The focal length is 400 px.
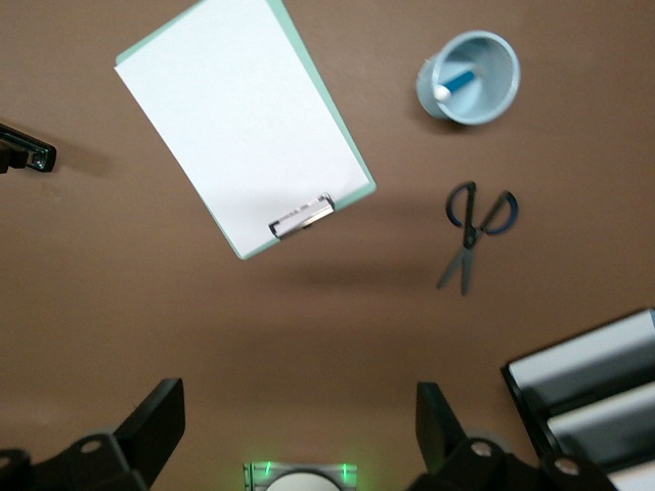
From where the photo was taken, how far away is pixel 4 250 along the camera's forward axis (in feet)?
1.901

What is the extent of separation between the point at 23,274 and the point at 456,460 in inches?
27.37

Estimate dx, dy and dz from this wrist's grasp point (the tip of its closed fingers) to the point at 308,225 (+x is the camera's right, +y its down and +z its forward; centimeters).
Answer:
(-1.9, -9.0, 39.2)

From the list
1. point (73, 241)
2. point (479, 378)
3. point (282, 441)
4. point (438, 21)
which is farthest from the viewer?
point (282, 441)

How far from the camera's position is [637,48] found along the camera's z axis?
19.05 inches

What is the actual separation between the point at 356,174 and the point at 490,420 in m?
0.457

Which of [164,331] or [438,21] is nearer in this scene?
[438,21]

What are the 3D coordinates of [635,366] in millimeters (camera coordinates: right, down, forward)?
(451, 177, 580)

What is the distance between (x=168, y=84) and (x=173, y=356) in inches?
15.84

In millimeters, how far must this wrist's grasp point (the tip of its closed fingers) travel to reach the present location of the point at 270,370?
489

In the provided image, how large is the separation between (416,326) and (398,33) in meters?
0.403

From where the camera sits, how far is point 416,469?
2.205 ft

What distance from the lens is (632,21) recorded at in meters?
0.477

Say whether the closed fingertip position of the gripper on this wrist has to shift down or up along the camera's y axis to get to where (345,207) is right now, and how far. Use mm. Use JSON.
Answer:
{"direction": "up", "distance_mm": 115}

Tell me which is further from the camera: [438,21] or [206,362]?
[206,362]

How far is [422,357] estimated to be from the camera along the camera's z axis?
612 millimetres

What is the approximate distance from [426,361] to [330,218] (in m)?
0.271

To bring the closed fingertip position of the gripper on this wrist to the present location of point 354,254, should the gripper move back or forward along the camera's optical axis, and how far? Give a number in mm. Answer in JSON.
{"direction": "forward", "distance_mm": 404}

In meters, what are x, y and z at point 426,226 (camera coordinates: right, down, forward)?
(0.134, -0.029, 0.553)

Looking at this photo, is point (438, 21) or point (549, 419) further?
point (549, 419)

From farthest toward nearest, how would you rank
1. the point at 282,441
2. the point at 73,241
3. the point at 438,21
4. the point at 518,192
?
the point at 282,441 > the point at 73,241 > the point at 518,192 > the point at 438,21

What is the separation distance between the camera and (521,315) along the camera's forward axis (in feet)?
1.924

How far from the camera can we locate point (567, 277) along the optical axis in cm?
56.8

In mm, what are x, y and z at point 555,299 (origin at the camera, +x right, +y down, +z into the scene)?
(331, 76, 578)

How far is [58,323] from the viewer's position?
0.612m

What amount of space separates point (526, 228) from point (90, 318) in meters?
0.661

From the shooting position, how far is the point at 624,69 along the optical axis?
0.490 m
